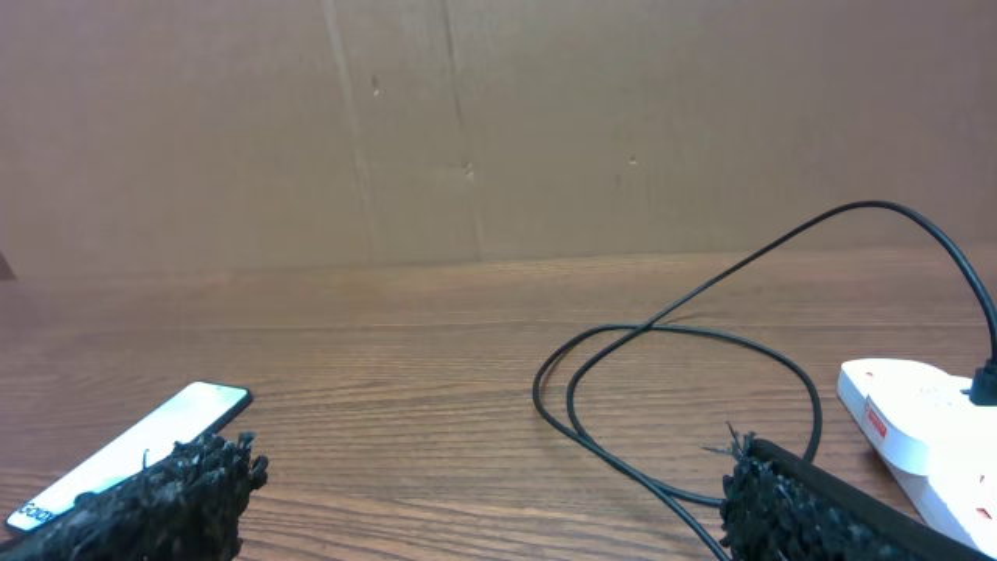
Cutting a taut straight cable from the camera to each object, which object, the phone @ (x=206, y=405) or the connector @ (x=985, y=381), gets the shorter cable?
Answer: the connector
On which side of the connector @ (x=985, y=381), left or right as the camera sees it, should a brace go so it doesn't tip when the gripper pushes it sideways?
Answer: right
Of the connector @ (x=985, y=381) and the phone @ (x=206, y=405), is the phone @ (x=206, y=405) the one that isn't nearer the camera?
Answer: yes
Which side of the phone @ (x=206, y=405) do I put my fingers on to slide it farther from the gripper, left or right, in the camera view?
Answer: right
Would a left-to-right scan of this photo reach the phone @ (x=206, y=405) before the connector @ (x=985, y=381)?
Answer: yes
